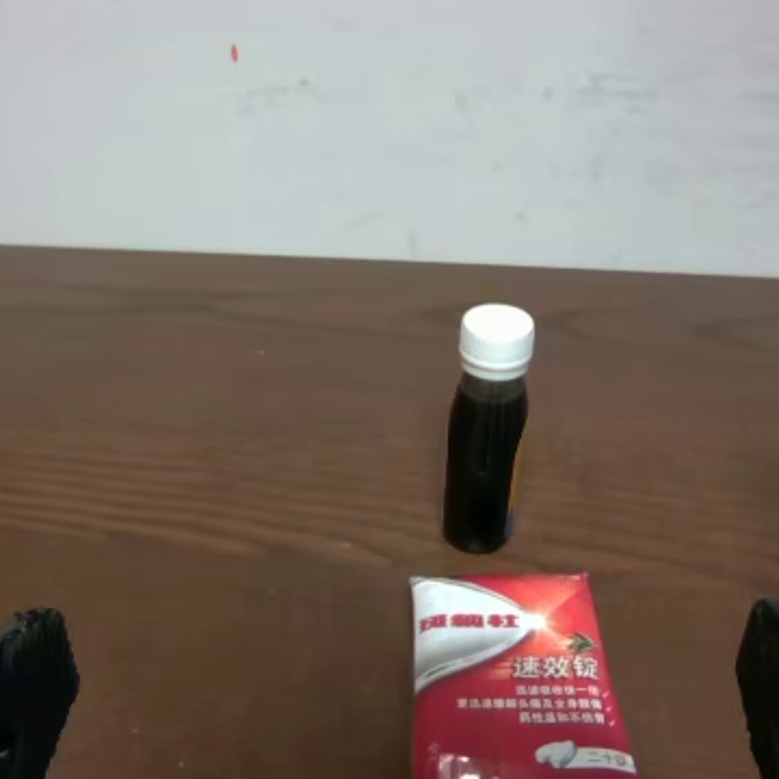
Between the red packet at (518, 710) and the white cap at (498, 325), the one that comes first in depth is the red packet.
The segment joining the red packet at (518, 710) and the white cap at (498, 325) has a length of 14.0 centimeters.
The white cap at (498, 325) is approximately 2.9 centimeters in width.
